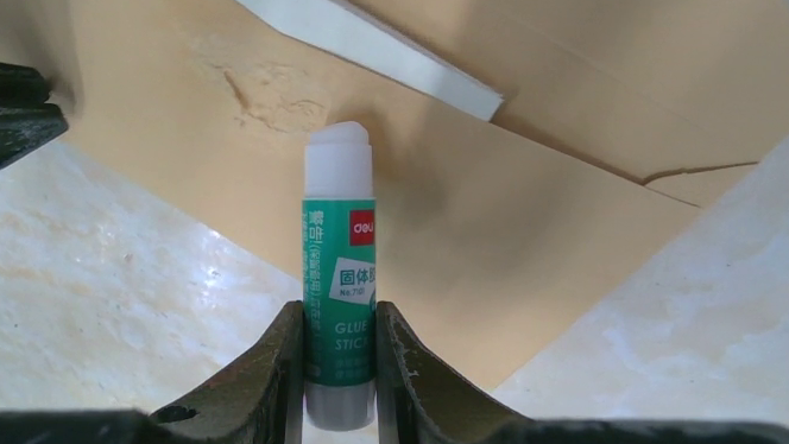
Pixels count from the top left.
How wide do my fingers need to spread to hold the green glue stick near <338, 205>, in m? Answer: Around 0.018 m
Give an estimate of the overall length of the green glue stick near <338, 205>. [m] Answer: Around 0.077 m
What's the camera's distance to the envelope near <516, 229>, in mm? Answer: Around 142 mm
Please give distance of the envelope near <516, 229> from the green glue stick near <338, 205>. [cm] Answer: Around 5.1 cm
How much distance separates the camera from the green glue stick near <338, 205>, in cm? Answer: Around 12.8 cm
